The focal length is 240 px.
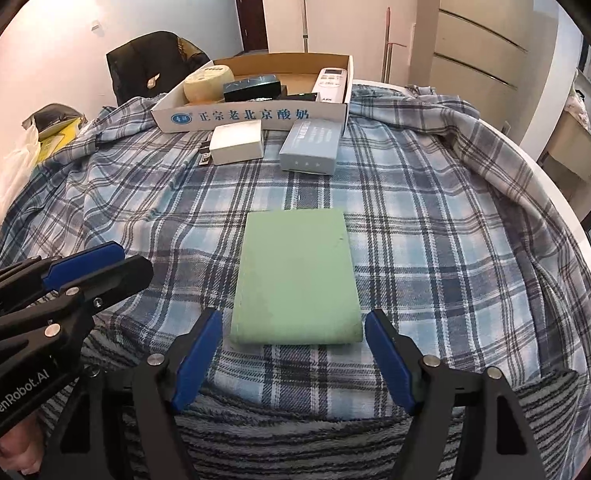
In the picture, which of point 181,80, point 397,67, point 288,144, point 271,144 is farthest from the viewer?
point 397,67

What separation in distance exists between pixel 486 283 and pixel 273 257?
0.154 metres

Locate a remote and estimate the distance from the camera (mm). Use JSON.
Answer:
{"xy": [330, 83], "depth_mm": 269}

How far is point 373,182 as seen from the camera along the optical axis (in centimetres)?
18.9

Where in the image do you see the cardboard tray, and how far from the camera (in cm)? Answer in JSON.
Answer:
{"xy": [248, 114], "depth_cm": 22.6}

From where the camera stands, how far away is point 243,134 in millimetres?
206

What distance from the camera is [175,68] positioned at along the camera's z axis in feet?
3.262

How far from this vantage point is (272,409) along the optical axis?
100 millimetres

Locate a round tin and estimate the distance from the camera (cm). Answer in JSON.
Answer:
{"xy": [208, 85], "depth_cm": 25.0}

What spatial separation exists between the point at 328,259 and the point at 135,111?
0.399 m

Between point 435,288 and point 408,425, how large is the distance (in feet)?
0.291

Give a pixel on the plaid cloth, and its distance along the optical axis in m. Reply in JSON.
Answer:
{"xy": [429, 241], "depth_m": 0.156}

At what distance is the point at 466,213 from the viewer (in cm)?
16.8

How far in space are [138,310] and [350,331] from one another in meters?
0.136

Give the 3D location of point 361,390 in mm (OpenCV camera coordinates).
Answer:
(36, 79, 106)

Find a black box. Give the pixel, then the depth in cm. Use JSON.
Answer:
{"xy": [253, 87], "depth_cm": 23.5}

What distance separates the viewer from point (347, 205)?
17.8 cm

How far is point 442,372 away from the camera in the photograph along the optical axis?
0.204 feet

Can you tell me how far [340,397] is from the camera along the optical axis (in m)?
0.105

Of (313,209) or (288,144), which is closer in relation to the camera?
(313,209)

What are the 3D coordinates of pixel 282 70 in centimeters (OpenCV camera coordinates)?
(-2.0, -28.1, 32.5)

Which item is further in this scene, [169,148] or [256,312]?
[169,148]
